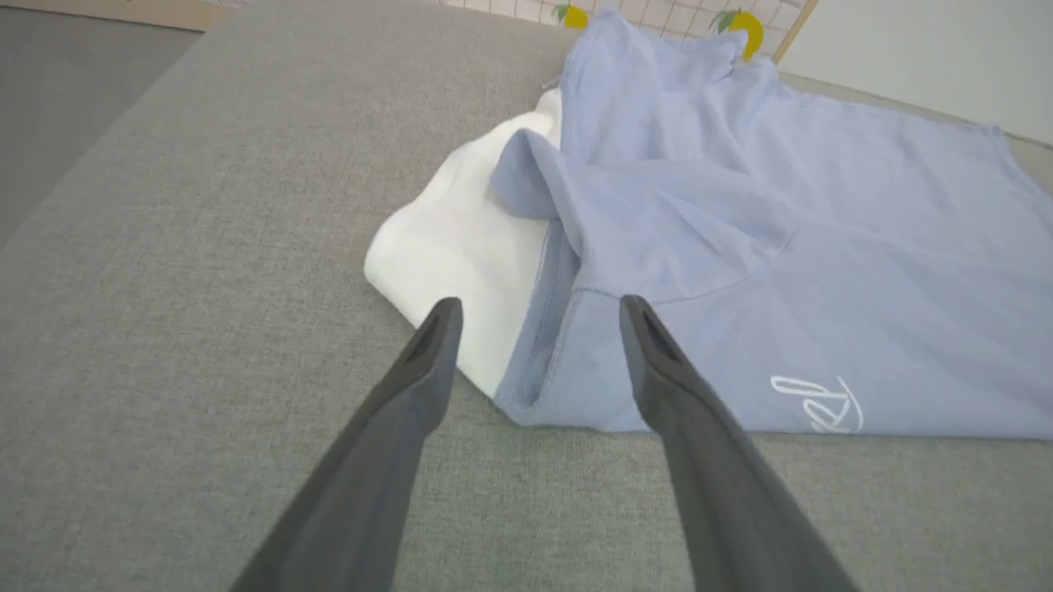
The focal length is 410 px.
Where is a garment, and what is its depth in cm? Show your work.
Position in the image: (451, 247)
Edges: (410, 202), (541, 249)
Span in the image = √((541 - 410)² + (249 - 202)²) = 139 px
Real span ≈ 6.4 cm
Distance = focal length × real span / span in the image = 410 × 6.4 / 139 = 18.9 cm
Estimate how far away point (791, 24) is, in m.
0.71
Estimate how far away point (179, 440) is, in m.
0.14
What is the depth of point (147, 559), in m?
0.12
